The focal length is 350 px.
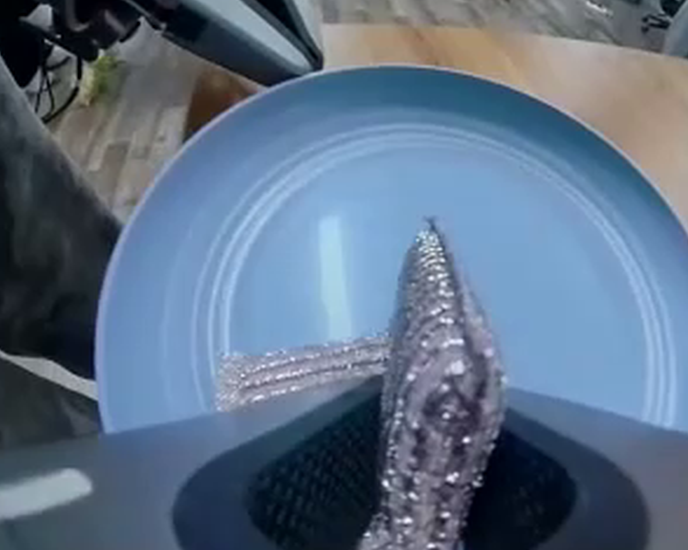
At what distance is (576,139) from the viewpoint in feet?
0.519

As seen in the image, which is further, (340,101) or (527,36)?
(527,36)

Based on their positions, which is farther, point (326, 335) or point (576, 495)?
point (326, 335)

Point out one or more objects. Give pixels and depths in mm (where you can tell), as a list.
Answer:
- scrubber (434, 394)
- plate (604, 263): 150 mm

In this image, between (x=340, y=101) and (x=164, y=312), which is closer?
(x=164, y=312)

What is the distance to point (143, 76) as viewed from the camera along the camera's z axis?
138.9cm

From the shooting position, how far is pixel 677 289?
0.427 feet

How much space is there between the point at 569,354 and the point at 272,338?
0.127 metres

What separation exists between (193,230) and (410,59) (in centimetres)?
19.6

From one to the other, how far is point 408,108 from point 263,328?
0.423ft

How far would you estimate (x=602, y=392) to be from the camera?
12.9cm

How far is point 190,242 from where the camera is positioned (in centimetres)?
14.5

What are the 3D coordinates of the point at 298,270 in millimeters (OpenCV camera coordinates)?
(-20, -2, 155)

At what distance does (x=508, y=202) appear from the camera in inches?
6.55

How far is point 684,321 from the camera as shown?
12.5cm

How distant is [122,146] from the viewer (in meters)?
1.202

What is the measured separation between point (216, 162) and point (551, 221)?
0.165 m

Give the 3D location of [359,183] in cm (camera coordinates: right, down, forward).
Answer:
(0.7, -4.4, 16.8)
